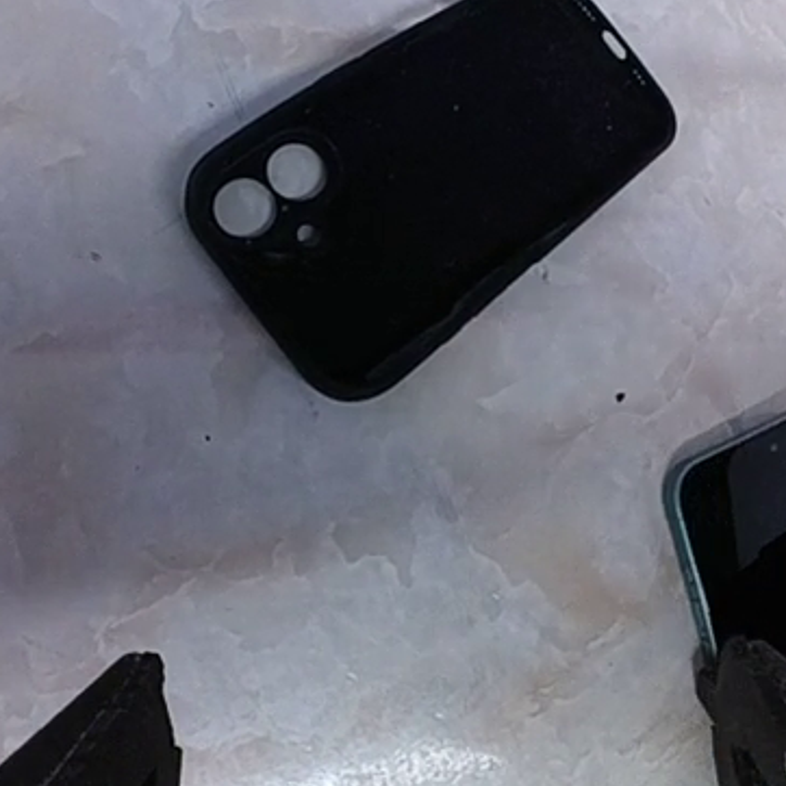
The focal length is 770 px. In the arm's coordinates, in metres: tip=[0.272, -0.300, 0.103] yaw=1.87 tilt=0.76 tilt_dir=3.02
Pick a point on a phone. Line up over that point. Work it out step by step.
Phone: pixel (391, 198)
Where the gripper would land: (303, 600)
Gap right in the image ≈ 0.023 m
Gap up in the image ≈ 0.106 m
Image right, in the arm's axes = (cos(yaw), sin(yaw)) = (cos(1.87), sin(1.87)) = (-0.295, 0.956)
Image up, in the arm's axes = (-sin(yaw), cos(yaw)) = (-0.956, -0.295)
Move = gap right * image right + gap up * image up = 0.023 * (-0.295, 0.956) + 0.106 * (-0.956, -0.295) = (-0.108, -0.009) m
Target = tip + move = (0.272, -0.300) + (-0.108, -0.009) = (0.164, -0.309) m
Distance to move = sqrt((-0.108)^2 + (-0.009)^2) = 0.108 m
Already lined up (within 0.02 m)? 0.108 >= 0.02, so no
